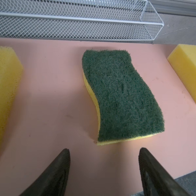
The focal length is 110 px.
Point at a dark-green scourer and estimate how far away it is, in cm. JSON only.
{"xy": [121, 98], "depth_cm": 11.5}
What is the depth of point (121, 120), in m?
0.103
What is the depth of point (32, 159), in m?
0.093
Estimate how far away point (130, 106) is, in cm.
11.2
